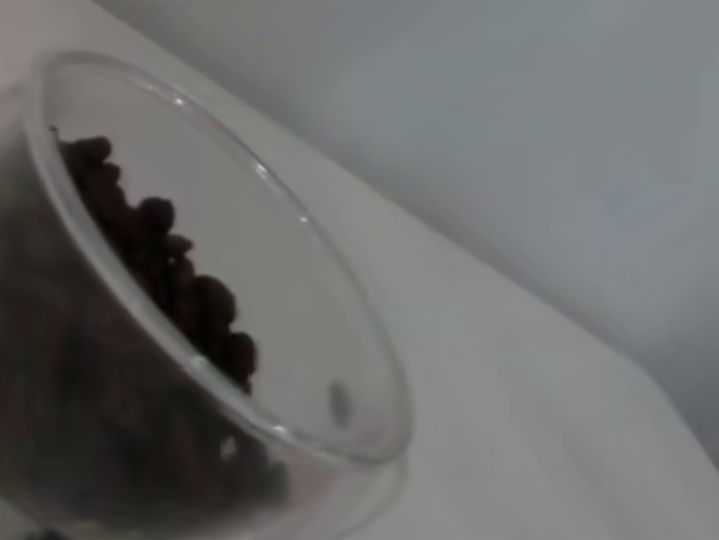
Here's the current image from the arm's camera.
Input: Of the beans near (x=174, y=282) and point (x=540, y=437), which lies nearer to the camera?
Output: the beans near (x=174, y=282)
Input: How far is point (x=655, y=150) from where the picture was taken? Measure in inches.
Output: 27.5 in
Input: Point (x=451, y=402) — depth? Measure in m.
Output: 0.479 m
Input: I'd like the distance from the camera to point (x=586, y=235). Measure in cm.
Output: 74.5 cm
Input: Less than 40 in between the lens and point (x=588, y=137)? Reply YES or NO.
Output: YES
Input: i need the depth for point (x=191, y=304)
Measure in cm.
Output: 20.5 cm
